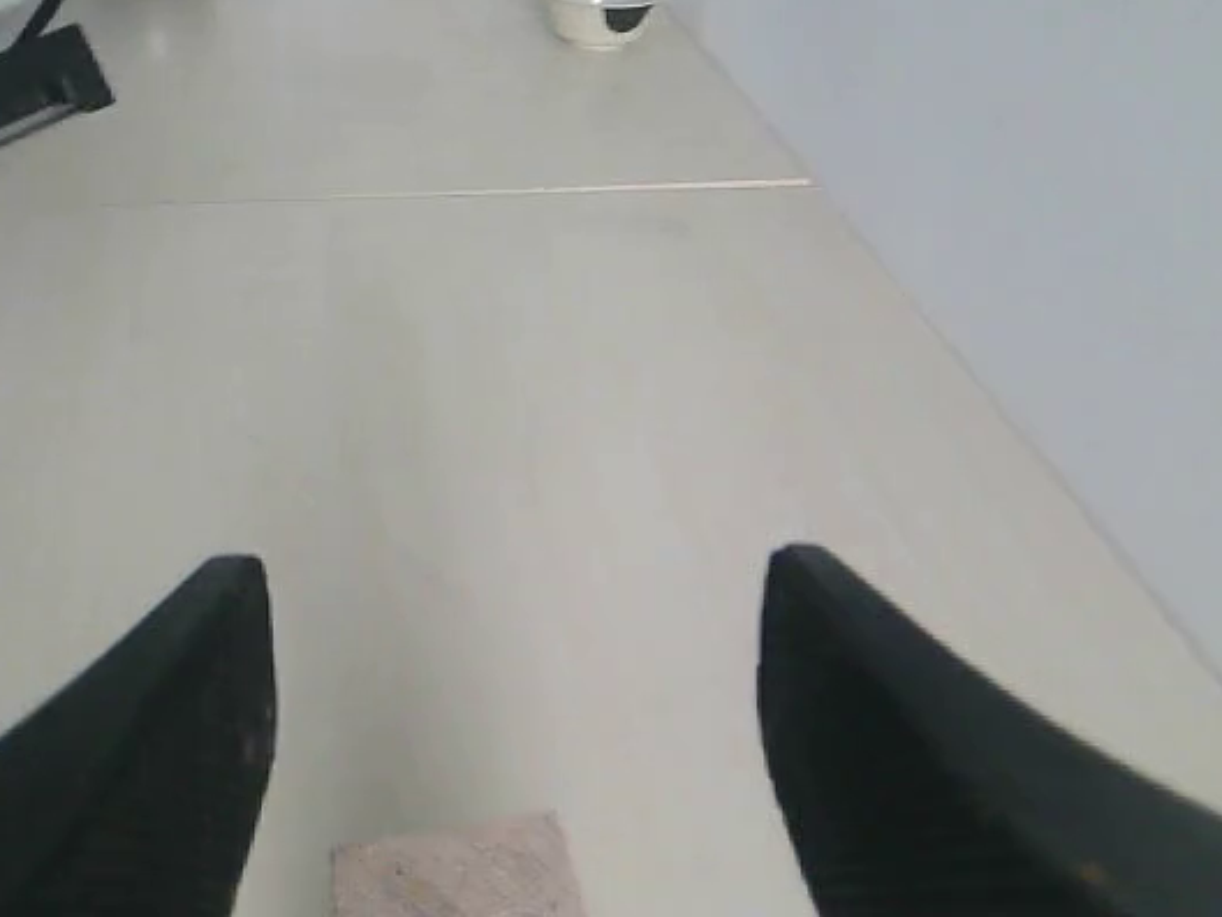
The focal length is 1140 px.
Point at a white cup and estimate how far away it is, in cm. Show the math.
Location: (600, 1)
Opposite edges: (547, 6), (656, 6)
Size in the image = 656 - 547 = 109 px
Actual size ≈ 10.7 cm
Depth = focal length * actual size / size in the image = 1140 * 10.7 / 109 = 111.9 cm
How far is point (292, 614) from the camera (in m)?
0.52
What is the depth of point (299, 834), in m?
0.44
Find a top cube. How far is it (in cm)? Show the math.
Location: (454, 874)
Opposite edges: (332, 864), (572, 864)
Size in the image = 572 - 332 = 240 px
Actual size ≈ 4.0 cm
Depth = focal length * actual size / size in the image = 1140 * 4.0 / 240 = 19.0 cm
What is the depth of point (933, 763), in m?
0.08
